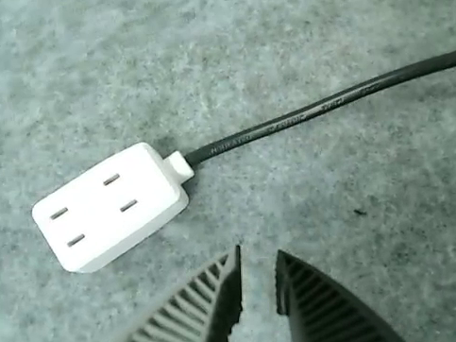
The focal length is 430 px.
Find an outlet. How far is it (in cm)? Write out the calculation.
Location: (101, 213)
Endpoints: (51, 247), (184, 159)
Size in pixels = √((184 − 51)² + (247 − 159)²) = 159 px
Real size ≈ 5.7 cm
Distance from the camera = focal length × real size / size in pixels = 430 × 5.7 / 159 = 15.4 cm
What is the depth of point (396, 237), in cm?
15.9
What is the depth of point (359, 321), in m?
0.096
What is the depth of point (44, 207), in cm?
15.7
